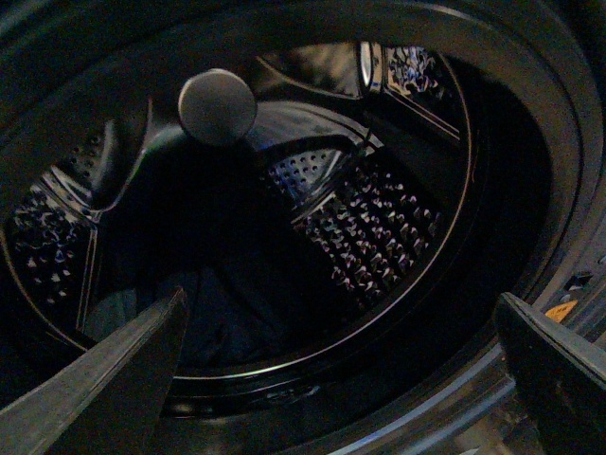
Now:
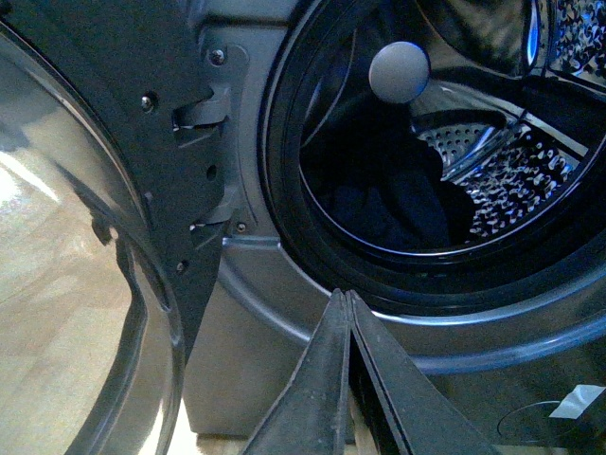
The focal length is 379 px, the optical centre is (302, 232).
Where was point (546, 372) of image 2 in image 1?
out of view
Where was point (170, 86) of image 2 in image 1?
out of view
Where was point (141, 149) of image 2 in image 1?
out of view
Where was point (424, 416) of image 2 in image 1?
on the gripper
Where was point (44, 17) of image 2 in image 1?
out of view
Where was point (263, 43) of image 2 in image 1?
out of view
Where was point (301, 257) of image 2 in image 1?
out of view
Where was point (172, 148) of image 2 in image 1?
out of view
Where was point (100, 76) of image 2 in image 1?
out of view
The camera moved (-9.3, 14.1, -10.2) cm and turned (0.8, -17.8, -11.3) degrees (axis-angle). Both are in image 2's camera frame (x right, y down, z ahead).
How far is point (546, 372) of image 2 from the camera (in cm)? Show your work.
Same point in image 1: out of view, so can't triangulate
Depth by eye ≈ 46.6 cm
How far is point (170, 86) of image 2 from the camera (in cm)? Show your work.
Same point in image 1: out of view, so can't triangulate
Depth by eye ≈ 22.9 cm
